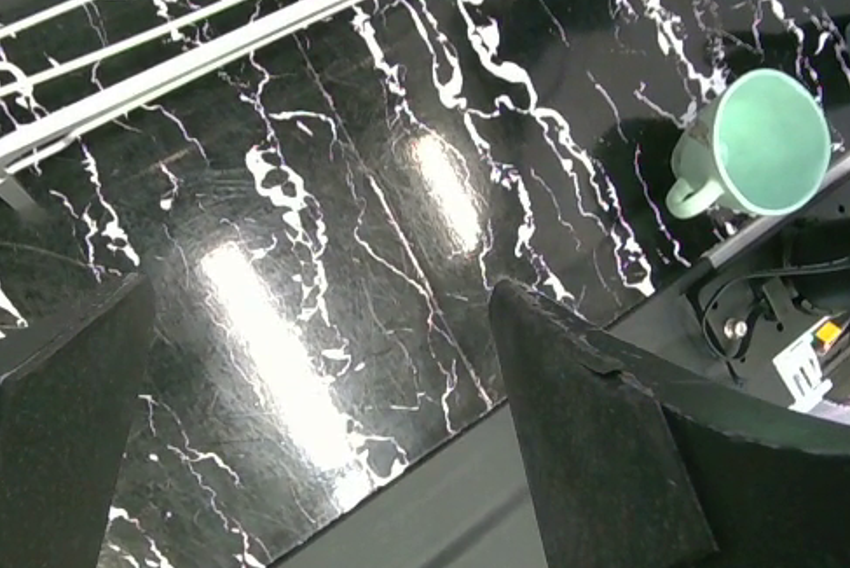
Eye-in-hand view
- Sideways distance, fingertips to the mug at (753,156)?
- 11.3 in to the right
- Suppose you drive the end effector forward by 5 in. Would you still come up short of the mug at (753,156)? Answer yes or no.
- yes
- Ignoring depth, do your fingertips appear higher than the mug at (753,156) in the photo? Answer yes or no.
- no
